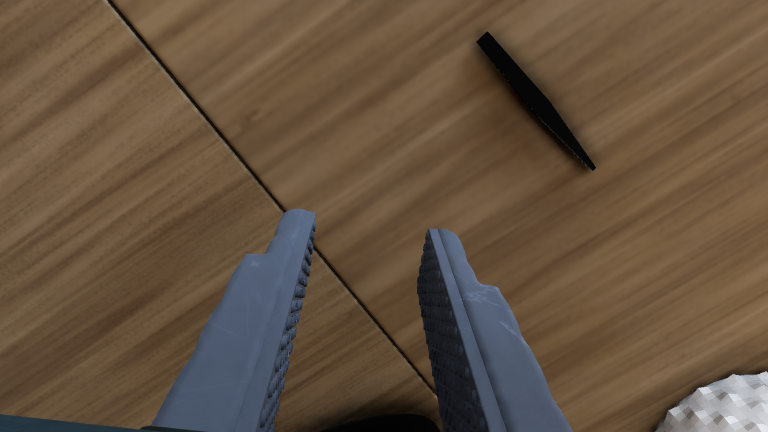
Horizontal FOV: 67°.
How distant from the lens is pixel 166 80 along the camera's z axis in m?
0.271

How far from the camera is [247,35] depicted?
10.53 inches

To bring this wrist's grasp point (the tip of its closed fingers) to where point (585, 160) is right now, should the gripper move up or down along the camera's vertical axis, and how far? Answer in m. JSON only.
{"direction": "up", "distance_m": 0.042}

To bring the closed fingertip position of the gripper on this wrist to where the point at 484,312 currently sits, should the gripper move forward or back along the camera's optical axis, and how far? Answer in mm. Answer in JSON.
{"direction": "back", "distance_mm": 63}

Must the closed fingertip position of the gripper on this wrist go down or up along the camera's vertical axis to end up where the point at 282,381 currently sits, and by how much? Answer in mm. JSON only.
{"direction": "down", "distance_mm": 27}

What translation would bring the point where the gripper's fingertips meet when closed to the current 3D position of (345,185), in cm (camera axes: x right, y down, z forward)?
(-1.4, -2.8, 9.6)

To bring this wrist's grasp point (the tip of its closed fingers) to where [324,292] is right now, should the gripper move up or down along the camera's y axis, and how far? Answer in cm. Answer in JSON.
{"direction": "down", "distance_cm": 3.1}

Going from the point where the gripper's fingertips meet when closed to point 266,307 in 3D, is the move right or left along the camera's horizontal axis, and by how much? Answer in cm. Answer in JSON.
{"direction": "left", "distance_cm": 2.0}

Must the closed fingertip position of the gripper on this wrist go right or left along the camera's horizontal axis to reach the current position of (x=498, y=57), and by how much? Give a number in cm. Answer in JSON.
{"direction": "right", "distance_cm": 6.1}

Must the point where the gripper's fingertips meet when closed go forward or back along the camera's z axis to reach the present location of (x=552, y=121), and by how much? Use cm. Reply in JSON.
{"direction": "forward", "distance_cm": 9.0}

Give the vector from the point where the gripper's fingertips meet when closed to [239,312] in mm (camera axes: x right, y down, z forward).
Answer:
(-26, 9, -81)

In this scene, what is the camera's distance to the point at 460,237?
0.326 meters

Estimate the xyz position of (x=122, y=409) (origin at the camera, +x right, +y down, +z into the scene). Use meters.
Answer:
(-0.154, 0.114, 0.344)

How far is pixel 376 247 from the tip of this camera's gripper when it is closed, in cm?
11.4

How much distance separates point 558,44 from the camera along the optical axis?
0.288 metres

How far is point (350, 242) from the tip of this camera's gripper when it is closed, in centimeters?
11.1

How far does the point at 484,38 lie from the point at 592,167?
93mm

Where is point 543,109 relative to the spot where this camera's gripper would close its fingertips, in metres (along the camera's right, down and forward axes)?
(0.086, -0.066, 0.086)
